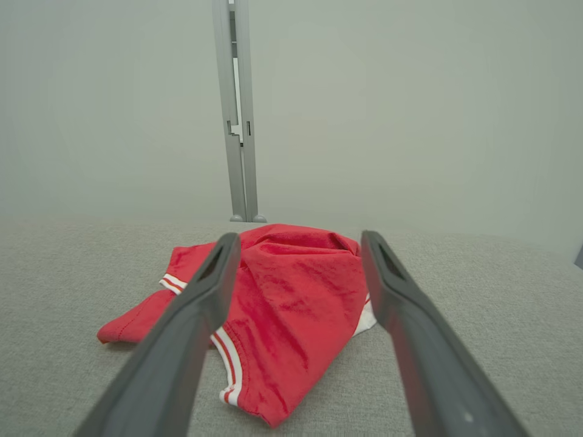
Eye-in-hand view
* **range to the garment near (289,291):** 10 in
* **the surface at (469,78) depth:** 27 in
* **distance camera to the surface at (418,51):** 26 in
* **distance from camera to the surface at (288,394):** 8 in
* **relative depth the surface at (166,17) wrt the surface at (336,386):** 17 in
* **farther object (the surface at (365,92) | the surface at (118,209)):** The surface at (118,209)
